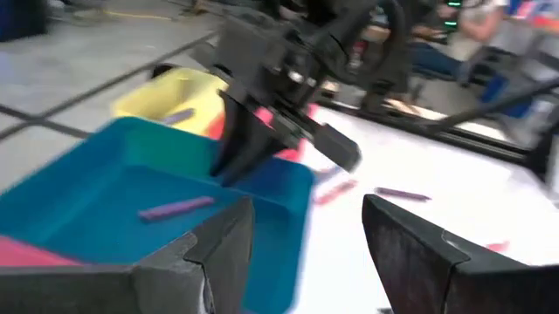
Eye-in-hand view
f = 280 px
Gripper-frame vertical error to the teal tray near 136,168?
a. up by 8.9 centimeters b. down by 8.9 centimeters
b
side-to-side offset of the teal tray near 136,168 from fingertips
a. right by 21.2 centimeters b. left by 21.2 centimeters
b
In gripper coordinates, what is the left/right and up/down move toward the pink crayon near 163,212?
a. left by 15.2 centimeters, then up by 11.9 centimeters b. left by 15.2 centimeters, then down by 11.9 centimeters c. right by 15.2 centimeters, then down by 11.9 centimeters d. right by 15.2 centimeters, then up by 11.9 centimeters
b
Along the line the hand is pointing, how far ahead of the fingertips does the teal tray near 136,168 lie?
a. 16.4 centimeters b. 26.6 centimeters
b
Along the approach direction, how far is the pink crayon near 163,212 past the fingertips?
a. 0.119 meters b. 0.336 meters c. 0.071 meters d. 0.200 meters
d
